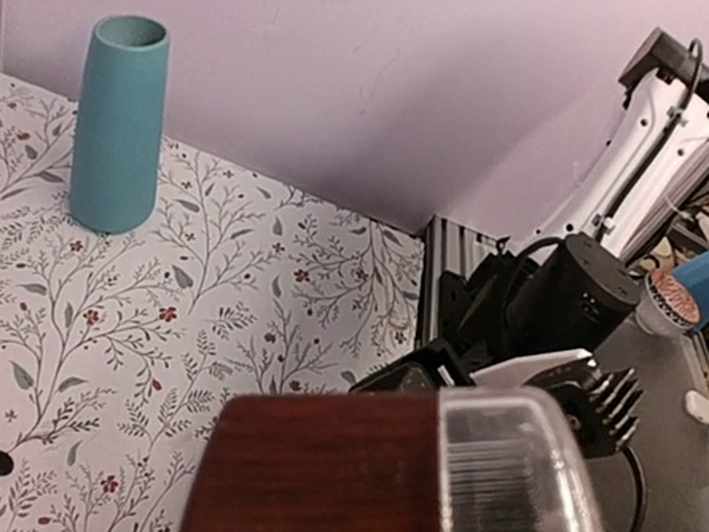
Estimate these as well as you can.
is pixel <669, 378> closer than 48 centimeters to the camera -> Nope.
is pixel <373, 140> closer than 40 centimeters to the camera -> Nope.
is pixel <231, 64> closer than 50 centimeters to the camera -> Nope.
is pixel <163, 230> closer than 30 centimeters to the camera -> Nope.
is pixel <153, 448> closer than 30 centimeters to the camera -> Nope.
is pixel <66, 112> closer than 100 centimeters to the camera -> Yep.
